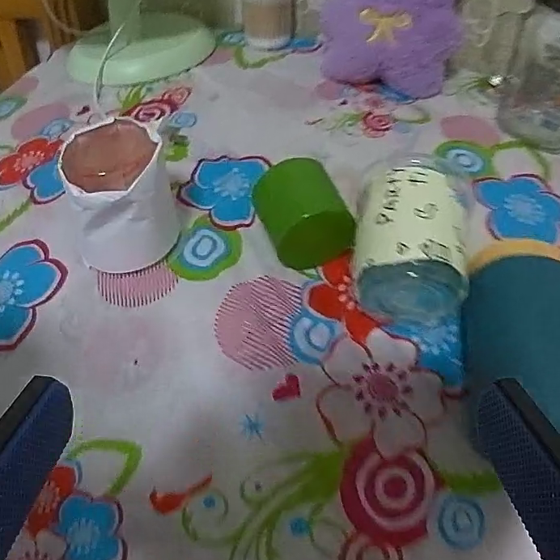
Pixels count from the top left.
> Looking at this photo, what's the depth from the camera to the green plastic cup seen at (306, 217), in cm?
27.0 cm
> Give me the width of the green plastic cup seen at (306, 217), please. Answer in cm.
4.7 cm
